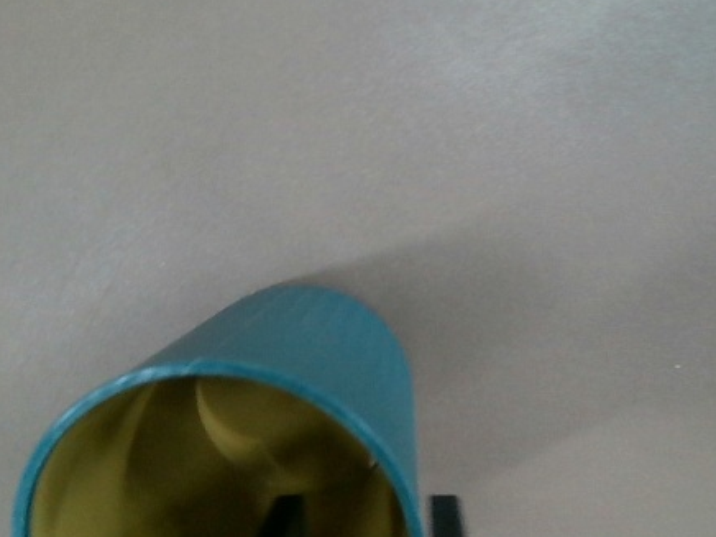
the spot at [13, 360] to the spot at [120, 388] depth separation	3.9 inches
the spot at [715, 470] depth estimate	8.1 inches
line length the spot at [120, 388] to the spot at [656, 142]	6.6 inches
